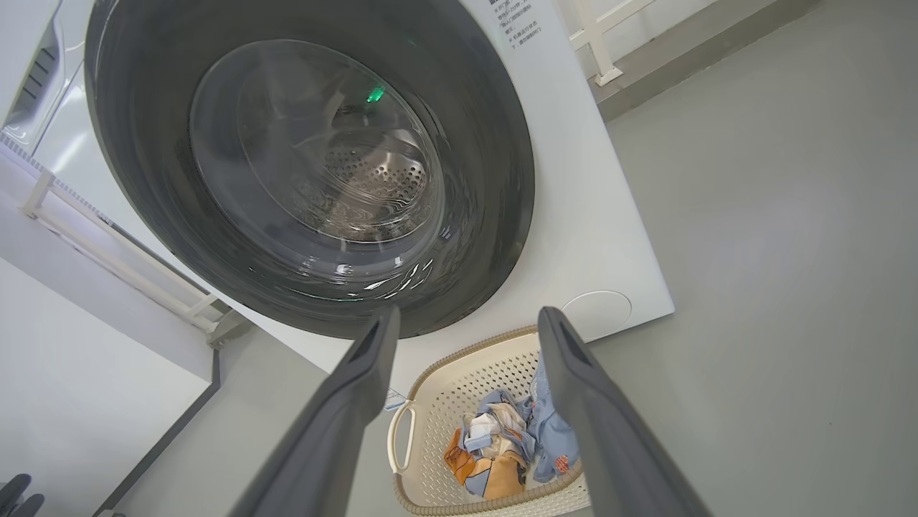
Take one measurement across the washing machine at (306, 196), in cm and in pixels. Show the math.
Real size ≈ 68.6 cm
Opposite edges: (80, 196), (630, 196)
Apparent size = 630 − 80 = 550 px
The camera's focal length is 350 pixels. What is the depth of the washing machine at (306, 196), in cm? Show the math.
Distance = focal length × real size ÷ apparent size = 350 × 68.6 ÷ 550 = 43.7 cm
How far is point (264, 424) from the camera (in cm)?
101.8
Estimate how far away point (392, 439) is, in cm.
48.6
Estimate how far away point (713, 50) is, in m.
0.93
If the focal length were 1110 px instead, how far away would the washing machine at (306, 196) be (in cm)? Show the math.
Distance = focal length × real size ÷ apparent size = 1110 × 68.6 ÷ 550 = 138.4 cm
